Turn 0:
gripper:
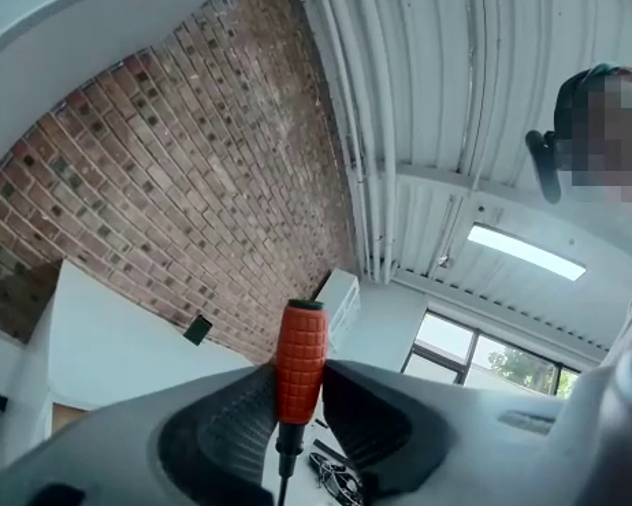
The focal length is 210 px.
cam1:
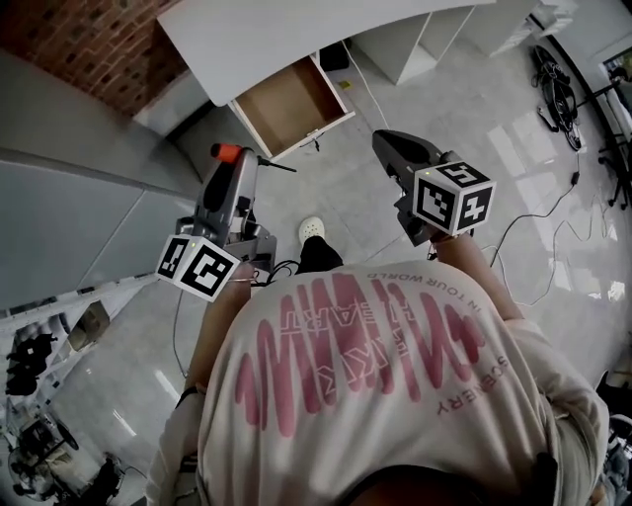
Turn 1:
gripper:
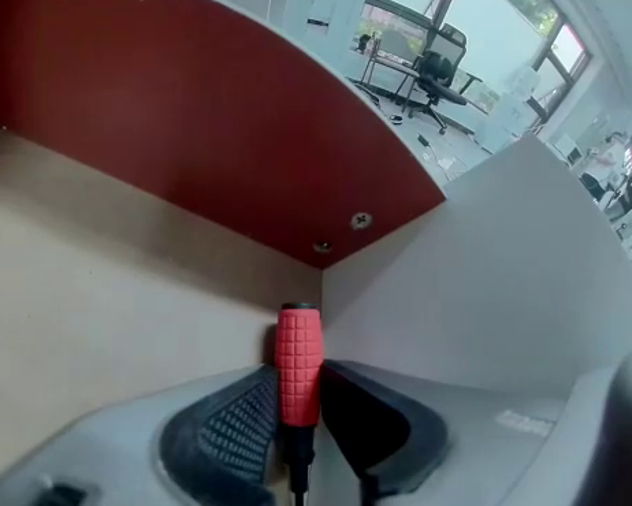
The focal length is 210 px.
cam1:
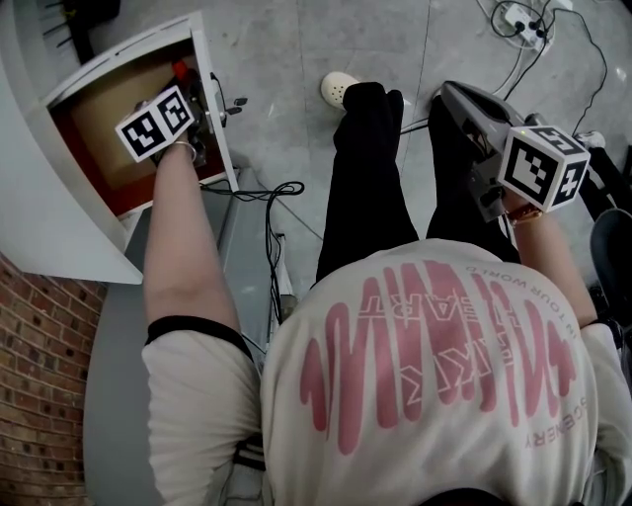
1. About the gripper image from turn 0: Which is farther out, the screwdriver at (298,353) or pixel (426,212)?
pixel (426,212)
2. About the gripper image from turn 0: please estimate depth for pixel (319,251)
roughly 193 centimetres
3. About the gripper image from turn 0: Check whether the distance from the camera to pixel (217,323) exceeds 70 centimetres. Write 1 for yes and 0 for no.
1
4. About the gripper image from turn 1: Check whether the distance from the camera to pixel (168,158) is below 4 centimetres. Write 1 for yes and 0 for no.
0
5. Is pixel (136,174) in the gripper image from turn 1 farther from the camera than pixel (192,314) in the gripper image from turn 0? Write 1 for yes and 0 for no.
0
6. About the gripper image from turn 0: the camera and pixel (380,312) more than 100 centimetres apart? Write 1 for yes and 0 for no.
1
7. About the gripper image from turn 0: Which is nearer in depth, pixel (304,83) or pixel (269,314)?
pixel (304,83)
